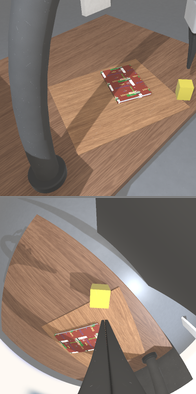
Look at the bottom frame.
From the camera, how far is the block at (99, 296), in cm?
Roughly 17.6 cm

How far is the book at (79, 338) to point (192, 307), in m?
Roughly 0.688 m

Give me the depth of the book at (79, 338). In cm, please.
Roughly 27.6 cm

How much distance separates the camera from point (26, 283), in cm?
Roughly 22.0 cm

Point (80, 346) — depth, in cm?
Roughly 29.3 cm

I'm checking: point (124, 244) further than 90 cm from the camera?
No

